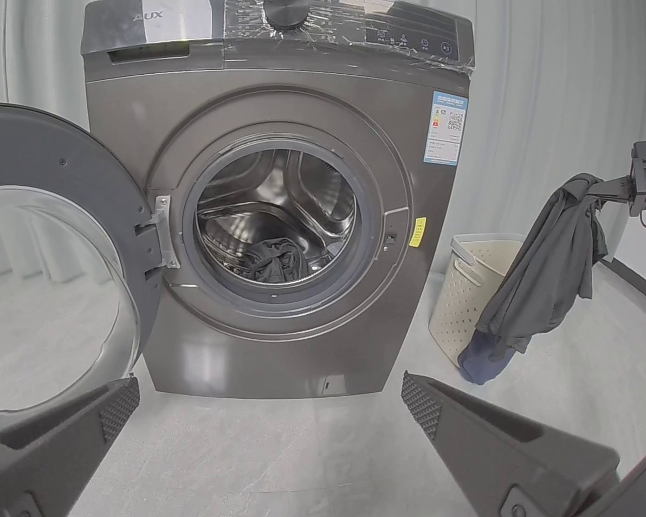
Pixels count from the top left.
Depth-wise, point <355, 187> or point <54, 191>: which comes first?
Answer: point <54, 191>
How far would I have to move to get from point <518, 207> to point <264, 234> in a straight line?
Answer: around 1.238 metres
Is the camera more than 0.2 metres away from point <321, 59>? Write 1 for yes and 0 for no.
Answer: 1
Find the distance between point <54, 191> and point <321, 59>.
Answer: around 0.367 metres
